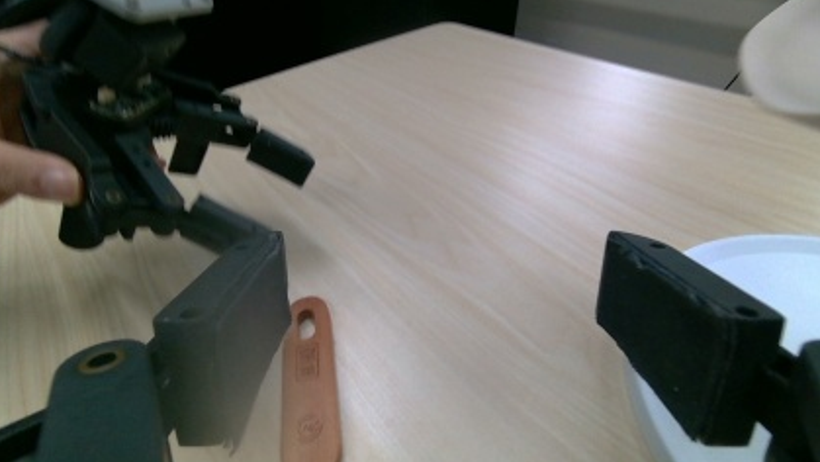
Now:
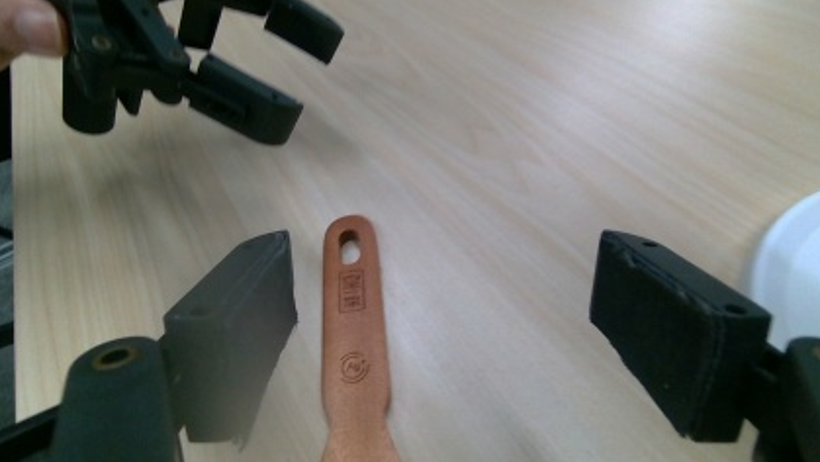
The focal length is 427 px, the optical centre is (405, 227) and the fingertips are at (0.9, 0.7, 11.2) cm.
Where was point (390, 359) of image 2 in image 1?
[341, 420]
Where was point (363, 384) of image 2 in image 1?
[316, 442]
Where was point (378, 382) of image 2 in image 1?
[330, 439]
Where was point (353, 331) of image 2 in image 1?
[308, 397]
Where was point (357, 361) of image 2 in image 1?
[311, 422]
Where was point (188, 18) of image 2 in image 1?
[179, 152]
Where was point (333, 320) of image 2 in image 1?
[291, 388]
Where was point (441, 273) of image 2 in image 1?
[385, 341]
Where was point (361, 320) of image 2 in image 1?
[315, 386]
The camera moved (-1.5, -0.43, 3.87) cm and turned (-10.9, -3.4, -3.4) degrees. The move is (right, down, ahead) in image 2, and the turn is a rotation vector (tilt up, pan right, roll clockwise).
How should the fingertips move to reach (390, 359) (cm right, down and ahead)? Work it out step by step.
In image 1: (341, 420)
Lens distortion: small
Corrected for the turn = (341, 420) rotated by (10.9, 3.4, 3.4) degrees = (362, 325)
Shift in y = 325 − 359 = -34 px
Pixels from centre = 325 − 227 = 98 px
Depth = (focal length × move down − pixels from centre × move ahead) ÷ shift = (427 × (-0.43) − 98 × 3.87) ÷ (-34) = (-183.61 − 379.26) ÷ (-34) = -562.87 ÷ (-34) = 16.6 cm
Right of the camera = (x − centre x) × depth ÷ focal length = (390 − 405) × 16.6 ÷ 427 = -0.6 cm
Down from the camera = (y − centre y) × depth ÷ focal length = (359 − 227) × 16.6 ÷ 427 = 5.1 cm
From the fingertips = (right, down, depth) − fingertips = (-0.6, 5.1, 16.6) − (0.9, 0.7, 11.2) = (-1.5, 4.4, 5.4) cm
Between the fingers? no
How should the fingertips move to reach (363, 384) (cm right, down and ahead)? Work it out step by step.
In image 1: (316, 442)
Lens distortion: small
Corrected for the turn = (316, 442) rotated by (10.9, 3.4, 3.4) degrees = (338, 342)
Shift in y = 342 − 384 = -42 px
Pixels from centre = 342 − 227 = 115 px
Depth = (focal length × move down − pixels from centre × move ahead) ÷ shift = (427 × (-0.43) − 115 × 3.87) ÷ (-42) = (-183.61 − 445.05) ÷ (-42) = -628.66 ÷ (-42) = 15.0 cm
Right of the camera = (x − centre x) × depth ÷ focal length = (363 − 405) × 15.0 ÷ 427 = -1.5 cm
Down from the camera = (y − centre y) × depth ÷ focal length = (384 − 227) × 15.0 ÷ 427 = 5.5 cm
From the fingertips = (right, down, depth) − fingertips = (-1.5, 5.5, 15.0) − (0.9, 0.7, 11.2) = (-2.4, 4.8, 3.8) cm
Between the fingers? no
